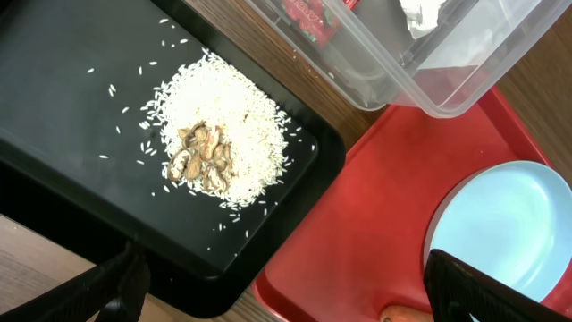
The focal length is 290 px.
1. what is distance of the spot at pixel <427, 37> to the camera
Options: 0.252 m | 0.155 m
0.252 m
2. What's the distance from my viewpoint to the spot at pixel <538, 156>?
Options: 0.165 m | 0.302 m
0.302 m
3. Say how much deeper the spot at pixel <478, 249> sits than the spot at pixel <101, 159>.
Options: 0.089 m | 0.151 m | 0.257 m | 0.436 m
0.089 m
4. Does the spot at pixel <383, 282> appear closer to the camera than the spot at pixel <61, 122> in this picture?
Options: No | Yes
No
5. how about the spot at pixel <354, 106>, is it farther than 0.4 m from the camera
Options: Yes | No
No
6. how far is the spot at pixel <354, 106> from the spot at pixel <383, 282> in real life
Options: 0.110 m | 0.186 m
0.186 m
